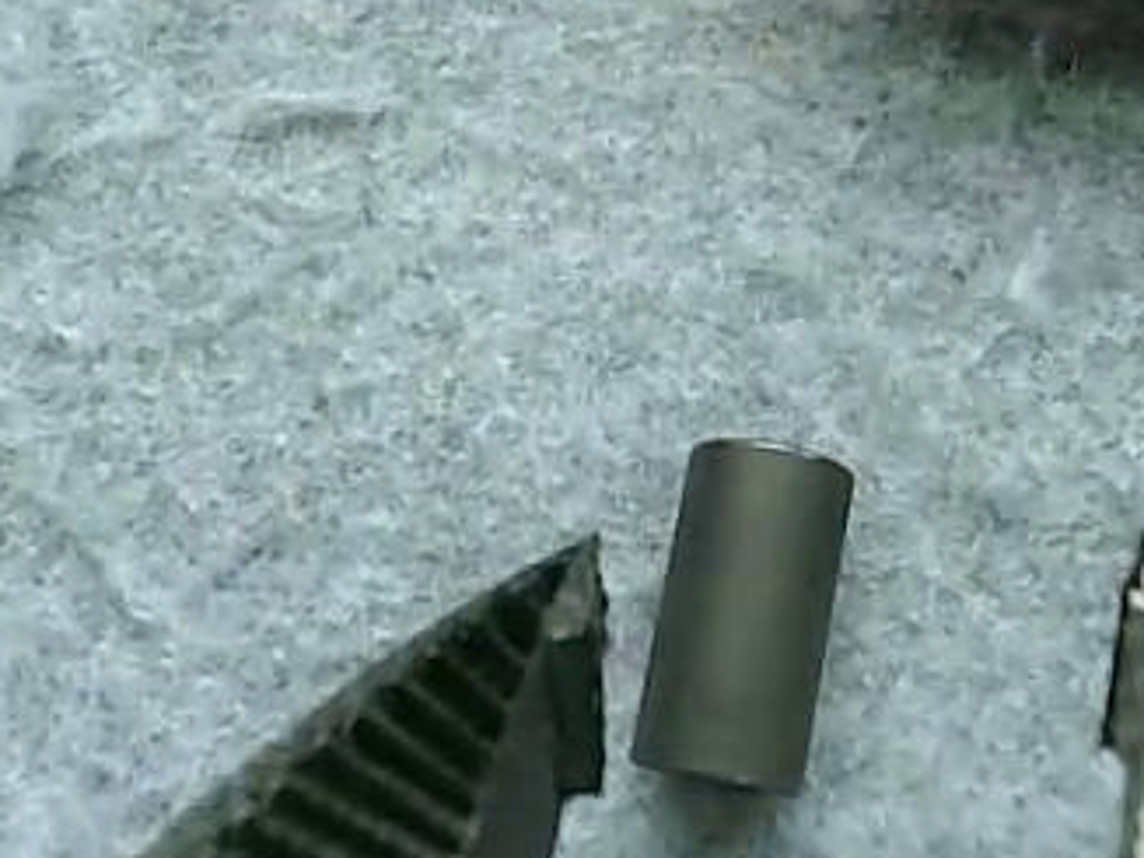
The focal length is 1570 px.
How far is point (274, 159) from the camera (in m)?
0.19
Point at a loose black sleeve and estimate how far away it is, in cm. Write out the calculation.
Position in the image: (736, 614)
Opposite edges: (714, 782), (776, 445)
Apparent size = √((776 - 714)² + (782 - 445)²) = 343 px
Physical size ≈ 3.4 cm
Depth = focal length · physical size / apparent size = 1570 · 3.4 / 343 = 15.6 cm
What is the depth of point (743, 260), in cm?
18.4
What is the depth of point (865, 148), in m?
0.19
